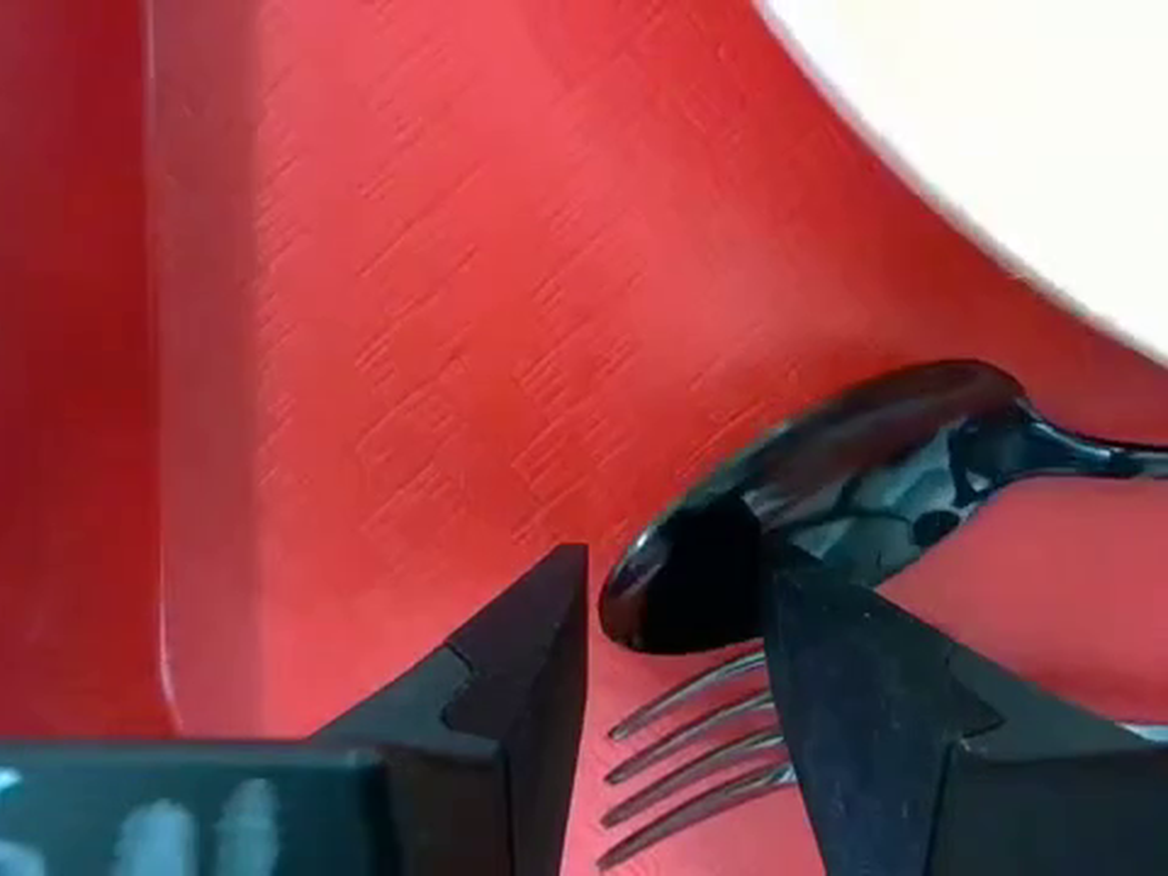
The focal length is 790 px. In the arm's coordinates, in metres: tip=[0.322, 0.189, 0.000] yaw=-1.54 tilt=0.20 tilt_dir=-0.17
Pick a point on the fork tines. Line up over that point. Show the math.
Fork tines: at (677, 740)
Going straight down, the gripper lands at: (686, 582)
Offset right in the image ≈ -0.001 m
Offset up in the image ≈ -0.025 m
Image right, in the arm's axes = (cos(yaw), sin(yaw)) = (cos(-1.54), sin(-1.54)) = (0.031, -1.000)
Image up, in the arm's axes = (-sin(yaw), cos(yaw)) = (1.000, 0.031)
Move = offset right · image right + offset up · image up = -0.001 · (0.031, -1.000) + (-0.025) · (1.000, 0.031) = (-0.025, 0.000) m
New position = tip + move = (0.322, 0.189) + (-0.025, 0.000) = (0.297, 0.189) m
Length of the move = √((-0.025)² + 0.000²) = 0.025 m
Lined up already (within 0.02 m)? 0.025 ≥ 0.02, so no
